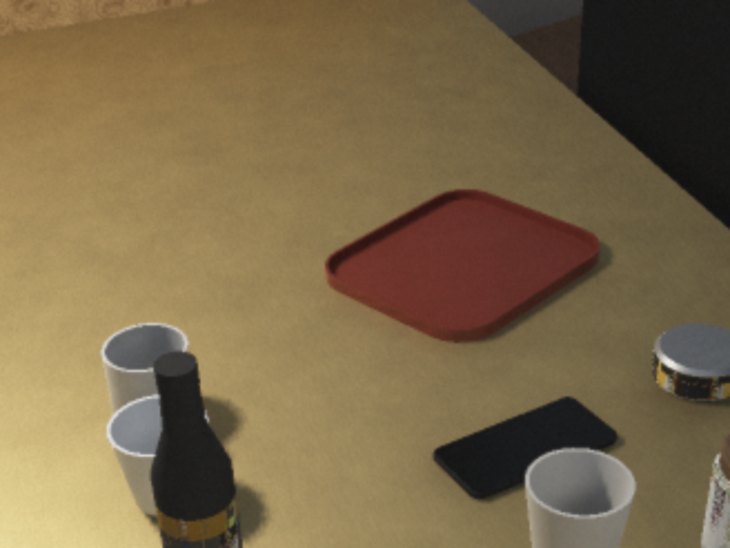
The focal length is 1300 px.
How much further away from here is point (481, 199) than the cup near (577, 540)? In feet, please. 2.0
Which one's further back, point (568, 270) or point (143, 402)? point (568, 270)
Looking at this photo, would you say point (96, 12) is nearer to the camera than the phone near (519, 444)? no
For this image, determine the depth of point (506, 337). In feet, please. 4.3
